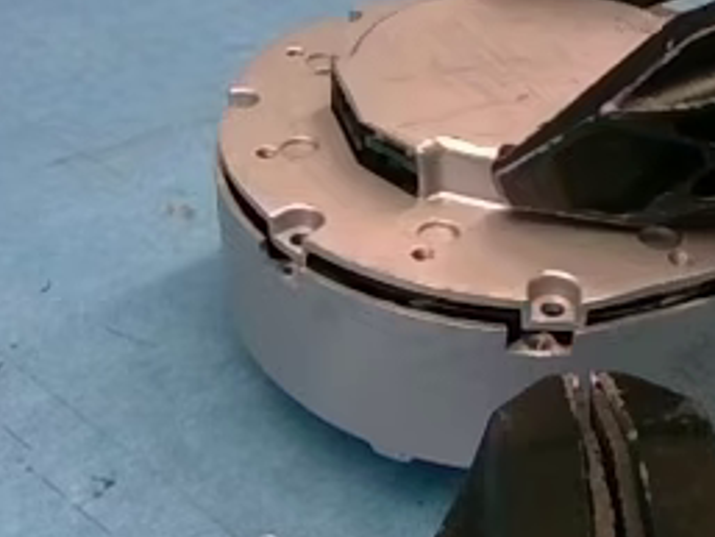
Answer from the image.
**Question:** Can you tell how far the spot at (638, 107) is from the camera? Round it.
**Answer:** ~12 centimetres

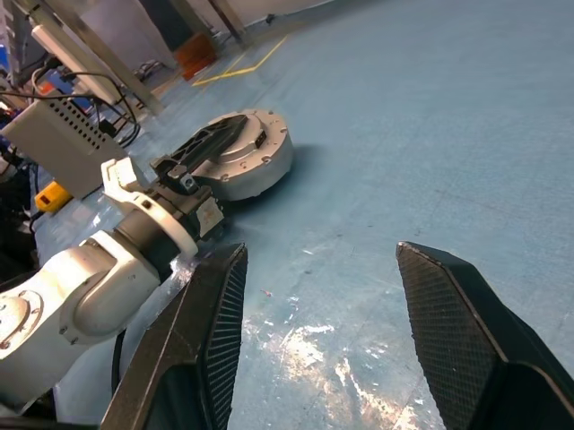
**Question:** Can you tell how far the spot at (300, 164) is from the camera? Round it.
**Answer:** ~36 centimetres

